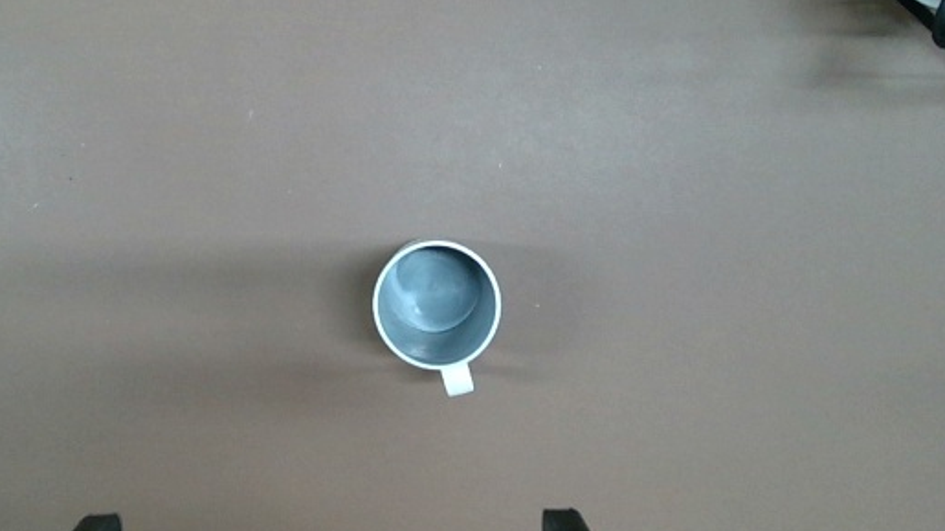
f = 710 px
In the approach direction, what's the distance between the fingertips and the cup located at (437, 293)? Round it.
38 centimetres ahead.

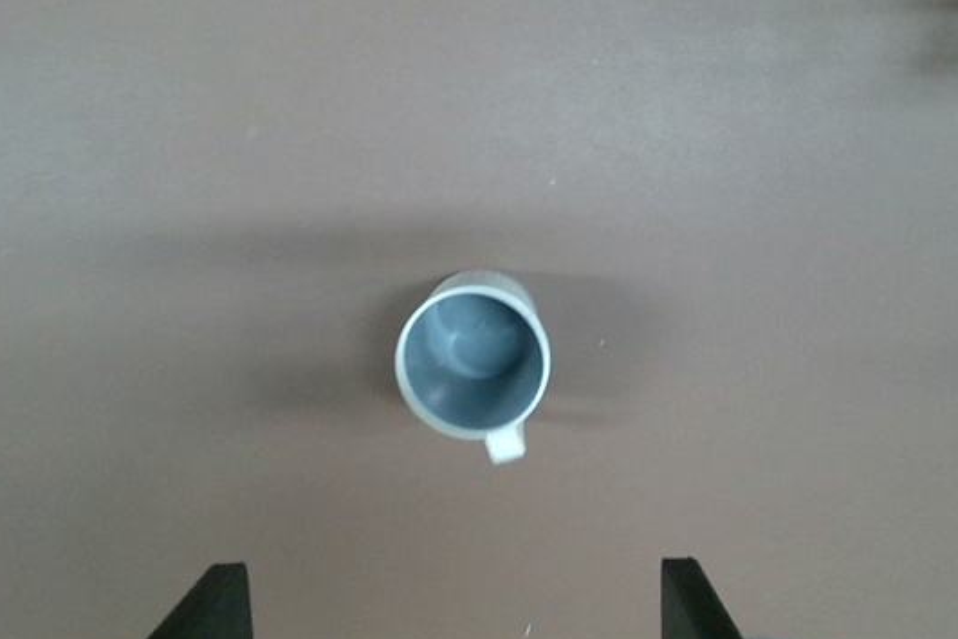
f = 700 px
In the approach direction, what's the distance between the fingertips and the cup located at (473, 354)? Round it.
31 centimetres ahead.

